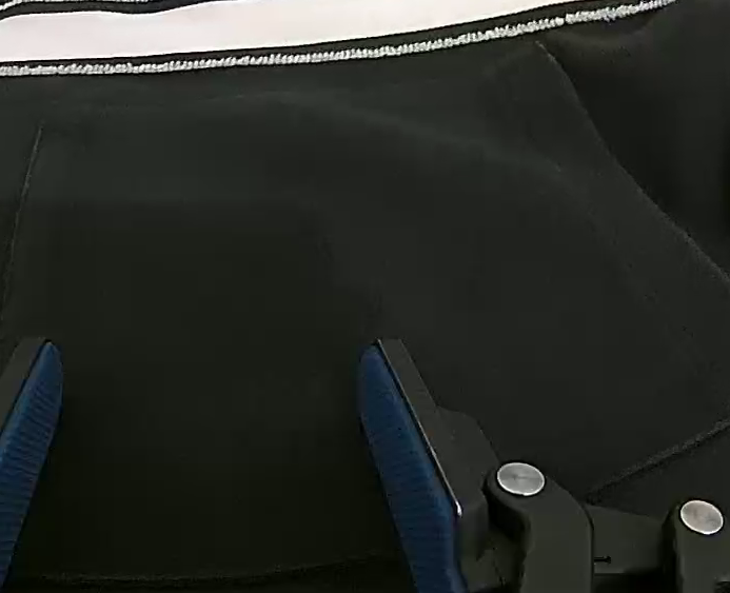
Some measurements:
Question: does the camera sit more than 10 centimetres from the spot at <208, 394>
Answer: Yes.

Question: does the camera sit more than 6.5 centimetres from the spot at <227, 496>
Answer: Yes.

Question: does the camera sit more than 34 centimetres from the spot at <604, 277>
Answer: No.

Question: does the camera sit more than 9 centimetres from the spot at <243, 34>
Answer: Yes.

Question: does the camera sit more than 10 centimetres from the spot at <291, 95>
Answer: Yes.

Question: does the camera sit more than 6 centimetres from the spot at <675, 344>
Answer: Yes.

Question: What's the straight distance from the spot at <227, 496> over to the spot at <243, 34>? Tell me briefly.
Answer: Just about 15.8 centimetres.

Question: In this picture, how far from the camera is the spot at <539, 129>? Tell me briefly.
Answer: The spot at <539, 129> sits about 18.6 centimetres away.

